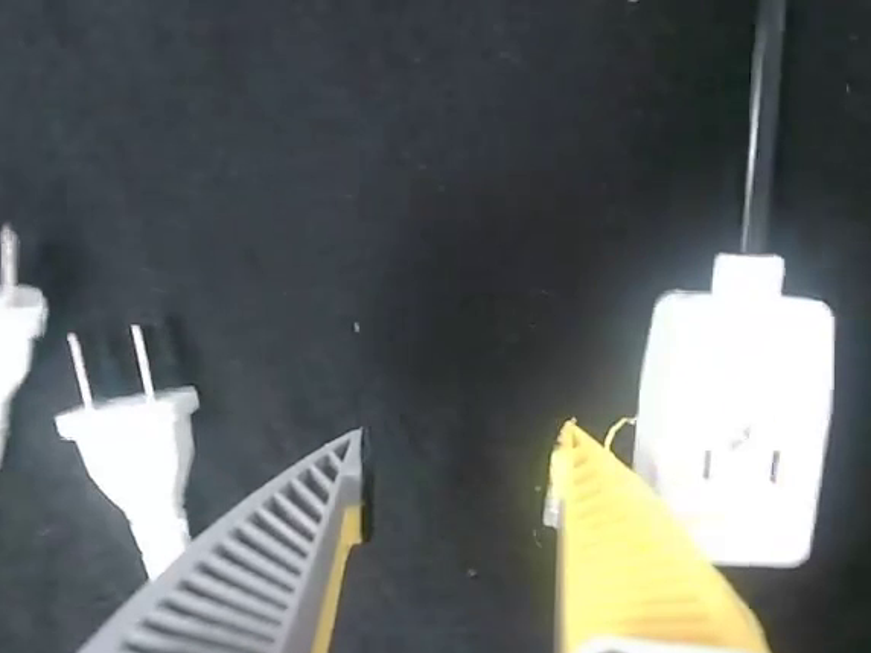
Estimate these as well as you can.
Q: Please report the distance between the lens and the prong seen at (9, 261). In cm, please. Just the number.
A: 13.5
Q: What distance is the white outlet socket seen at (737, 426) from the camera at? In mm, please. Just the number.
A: 123
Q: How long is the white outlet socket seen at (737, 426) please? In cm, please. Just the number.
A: 5.6
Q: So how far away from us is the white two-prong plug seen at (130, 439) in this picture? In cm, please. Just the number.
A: 13.5
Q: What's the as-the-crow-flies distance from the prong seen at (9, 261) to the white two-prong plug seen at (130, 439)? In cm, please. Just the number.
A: 4.2
